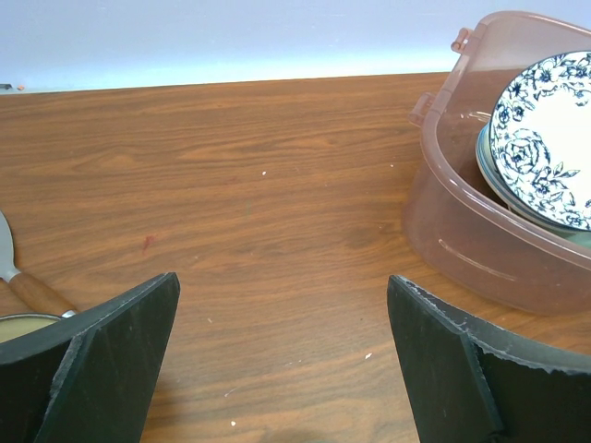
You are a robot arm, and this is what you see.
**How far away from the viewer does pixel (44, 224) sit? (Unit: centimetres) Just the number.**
42.4

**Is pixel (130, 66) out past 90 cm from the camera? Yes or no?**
no

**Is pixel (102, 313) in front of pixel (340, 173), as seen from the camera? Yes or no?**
yes

